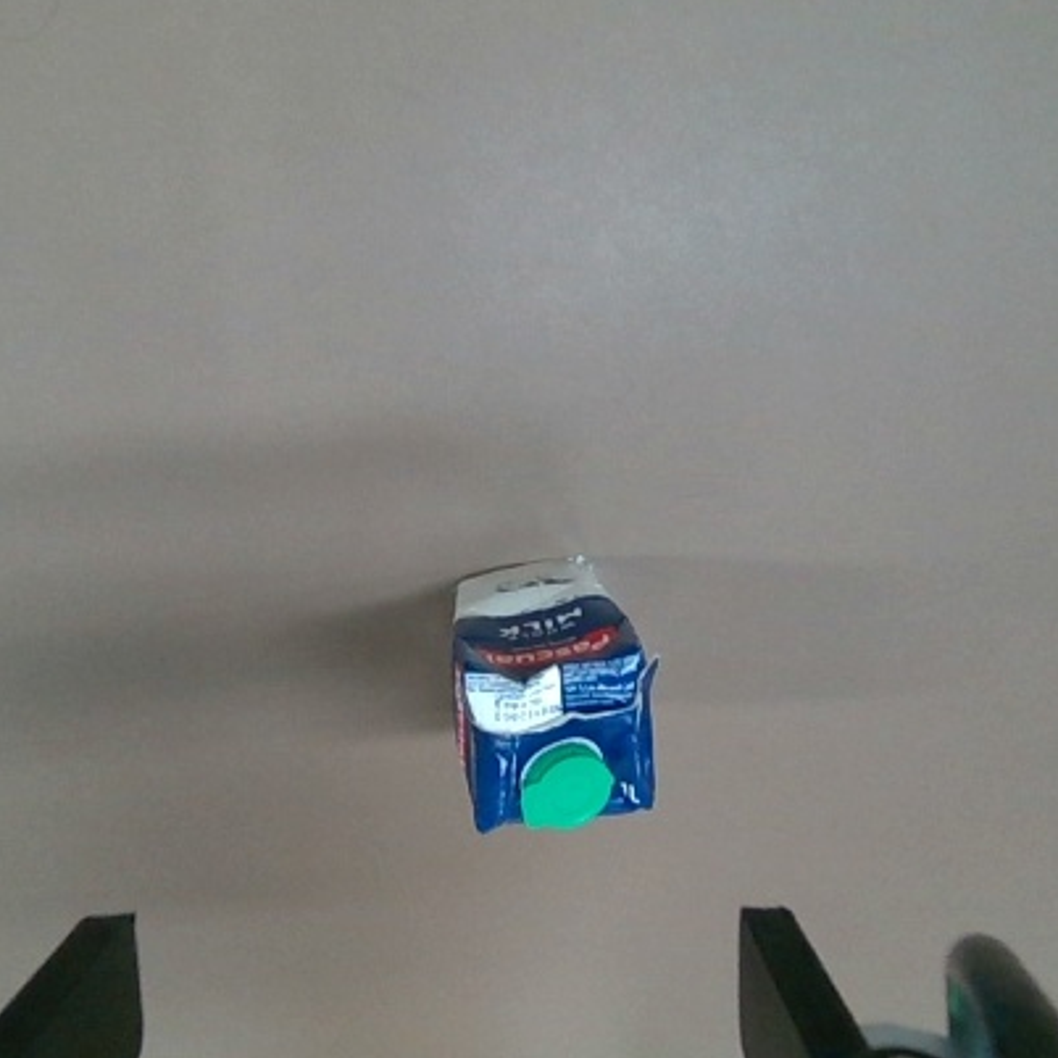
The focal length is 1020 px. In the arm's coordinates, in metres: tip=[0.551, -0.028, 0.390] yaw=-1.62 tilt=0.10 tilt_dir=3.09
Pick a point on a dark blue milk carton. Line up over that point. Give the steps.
Dark blue milk carton: pixel (556, 669)
Spot straight below the gripper: (478, 511)
Offset right in the picture ≈ 0.030 m
Offset up in the picture ≈ -0.023 m
Picture right, in the arm's axes = (cos(yaw), sin(yaw)) = (cos(-1.62), sin(-1.62)) = (-0.049, -0.999)
Picture up, in the arm's axes = (-sin(yaw), cos(yaw)) = (0.999, -0.049)
Move = offset right * picture right + offset up * picture up = 0.030 * (-0.049, -0.999) + (-0.023) * (0.999, -0.049) = (-0.024, -0.029) m
Target = tip + move = (0.551, -0.028) + (-0.024, -0.029) = (0.527, -0.057) m
Length of the move = sqrt((-0.024)^2 + (-0.029)^2) = 0.038 m
Lined up before the move (within 0.02 m)? 0.038 >= 0.02, so no
